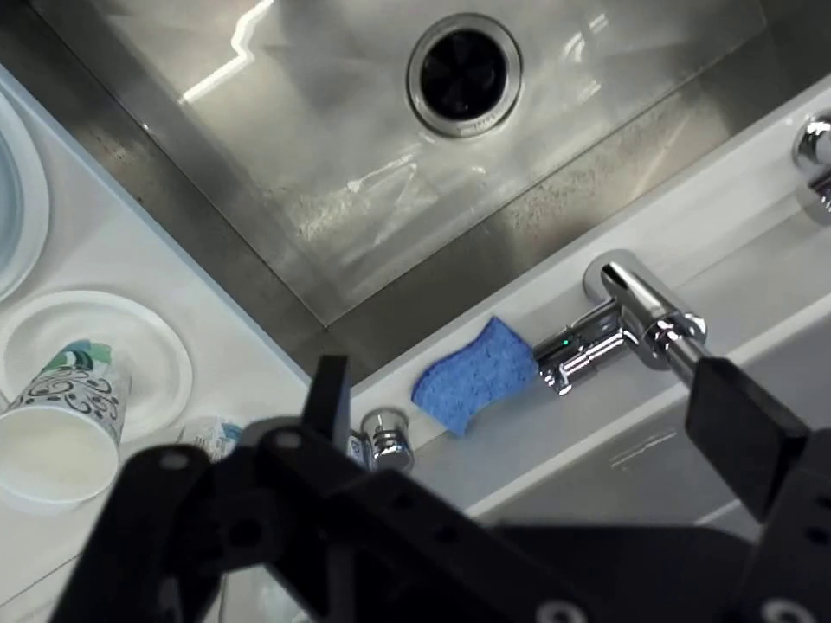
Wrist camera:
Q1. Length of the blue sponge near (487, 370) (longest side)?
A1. 108 millimeters.

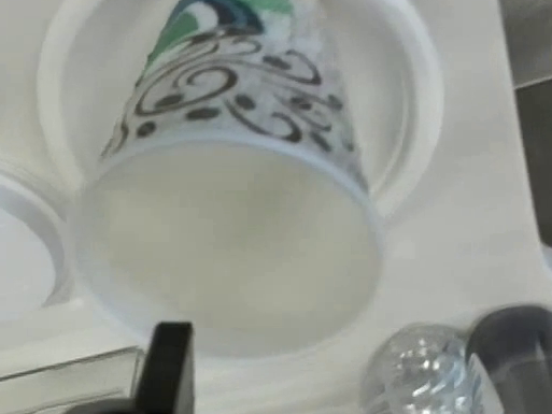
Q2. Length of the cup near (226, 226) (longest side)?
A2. 109 millimeters.

